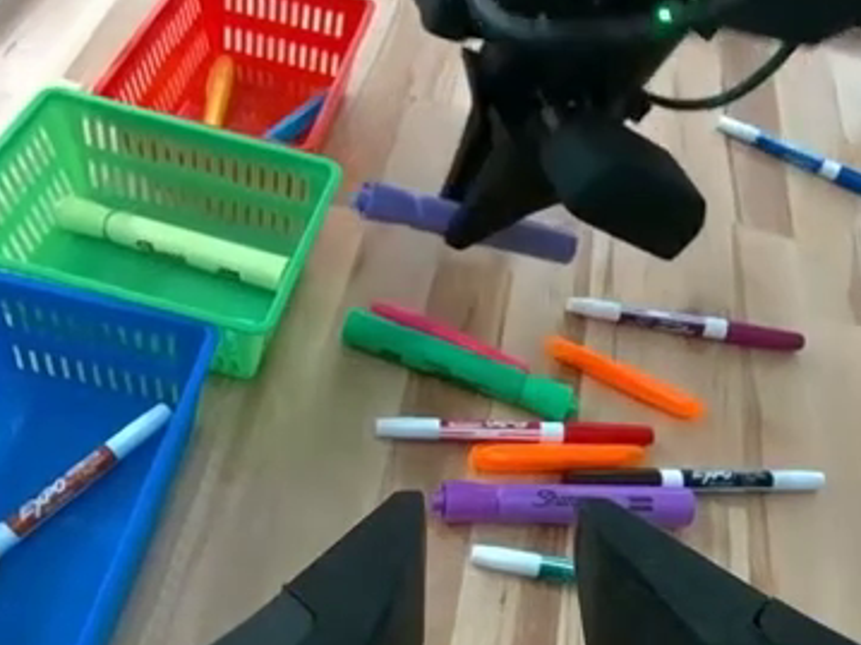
Prompt: State the distance between the gripper fingertips and the green basket seen at 181,173. No need to be exact.
Response: 14 inches

Prompt: Please report the left/right offset of the blue basket seen at 25,365 from the gripper. No need to be exact.
Response: 8 inches to the left

